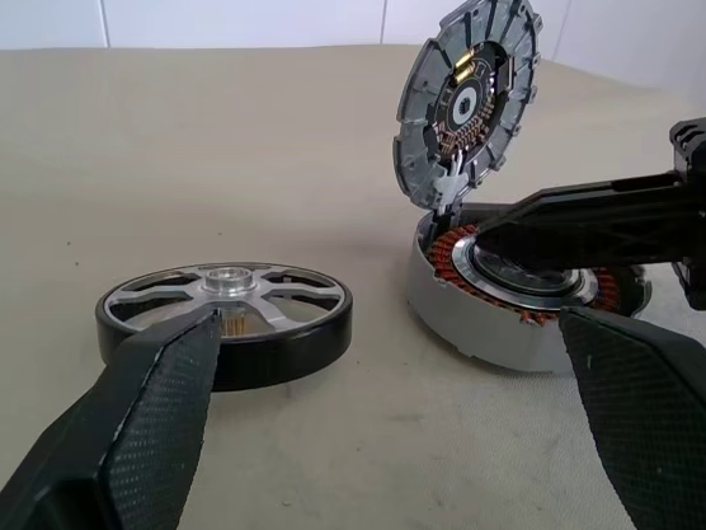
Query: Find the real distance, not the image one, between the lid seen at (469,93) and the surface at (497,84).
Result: 1.7 cm
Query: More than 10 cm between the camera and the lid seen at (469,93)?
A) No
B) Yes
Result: B
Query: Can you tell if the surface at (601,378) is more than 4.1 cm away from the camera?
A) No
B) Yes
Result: B
